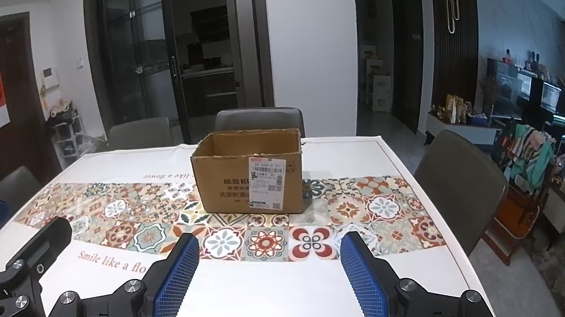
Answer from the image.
Quick one: depth of the patterned tile-print cloth?
A: 45.5 in B: 22.4 in
Answer: B
Planning a pinch grasp on the box seen at (x=237, y=167): how wide is it?
A: 2.6 in B: 9.0 in C: 1.4 in D: 4.9 in
Answer: B
